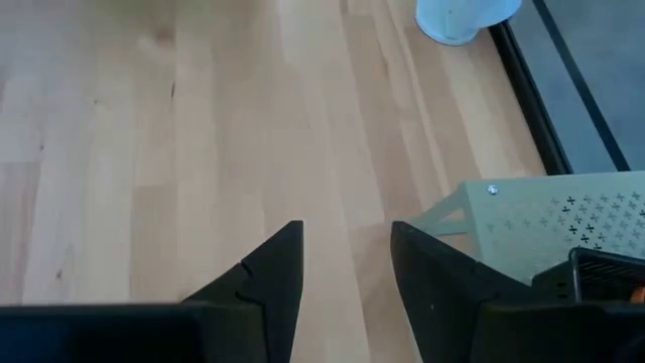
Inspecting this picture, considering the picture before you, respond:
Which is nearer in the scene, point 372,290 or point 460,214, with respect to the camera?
point 372,290

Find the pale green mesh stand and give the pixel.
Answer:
(545,222)

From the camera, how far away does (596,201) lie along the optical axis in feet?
0.902

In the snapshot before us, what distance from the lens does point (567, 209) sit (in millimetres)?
269

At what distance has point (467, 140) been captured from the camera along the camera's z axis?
0.442 metres

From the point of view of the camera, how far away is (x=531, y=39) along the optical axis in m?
1.825

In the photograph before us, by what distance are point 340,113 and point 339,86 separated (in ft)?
0.140

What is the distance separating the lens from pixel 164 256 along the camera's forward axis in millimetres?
341

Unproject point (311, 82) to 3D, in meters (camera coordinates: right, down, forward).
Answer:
(-0.012, -0.131, 0.441)

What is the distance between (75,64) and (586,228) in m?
0.569

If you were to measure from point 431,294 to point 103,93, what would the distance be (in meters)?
0.449

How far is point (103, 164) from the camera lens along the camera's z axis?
365 mm

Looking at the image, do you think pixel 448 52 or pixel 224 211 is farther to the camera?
pixel 448 52

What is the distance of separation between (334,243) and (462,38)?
36.5 cm

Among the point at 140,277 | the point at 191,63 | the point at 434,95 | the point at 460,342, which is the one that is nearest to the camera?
the point at 460,342

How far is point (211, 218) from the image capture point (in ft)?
1.186

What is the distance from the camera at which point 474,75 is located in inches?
19.04

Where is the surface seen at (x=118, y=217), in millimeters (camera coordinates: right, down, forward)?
(-217, 40, 348)
